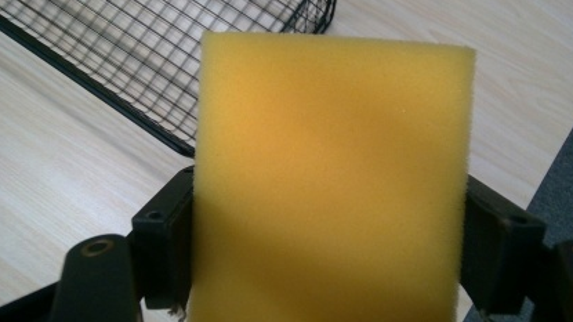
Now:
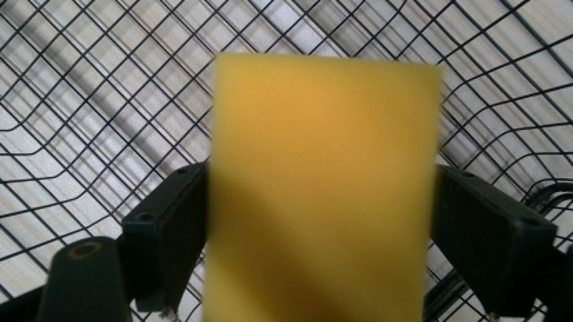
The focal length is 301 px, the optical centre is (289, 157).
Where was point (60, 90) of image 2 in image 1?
[60, 17]
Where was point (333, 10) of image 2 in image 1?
out of view
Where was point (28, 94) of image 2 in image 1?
[43, 22]
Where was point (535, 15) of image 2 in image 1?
out of view
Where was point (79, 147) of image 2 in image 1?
[74, 43]
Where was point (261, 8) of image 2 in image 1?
out of view
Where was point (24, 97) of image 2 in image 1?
[41, 24]
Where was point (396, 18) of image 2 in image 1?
out of view
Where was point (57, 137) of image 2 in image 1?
[61, 41]
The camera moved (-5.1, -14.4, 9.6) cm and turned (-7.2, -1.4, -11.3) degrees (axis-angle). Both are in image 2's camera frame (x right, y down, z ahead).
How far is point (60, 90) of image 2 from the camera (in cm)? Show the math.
In image 1: (60, 17)
Lens distortion: small
With the camera's turn undone = (60, 17) rotated by (7.2, 1.4, 11.3) degrees = (91, -75)
Parallax in y = -75 - 90 = -165 px
Pixels from centre = -75 - 157 = -232 px
Depth = (focal length * move down - pixels from centre * move ahead) / parallax = (301 * (-14.4) - (-232) * 9.6) / (-165) = (-4334.4 - (-2227.2)) / (-165) = -2107.2 / (-165) = 12.8 cm
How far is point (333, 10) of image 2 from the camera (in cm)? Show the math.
In image 1: out of view, so can't triangulate
Depth: about 12.5 cm
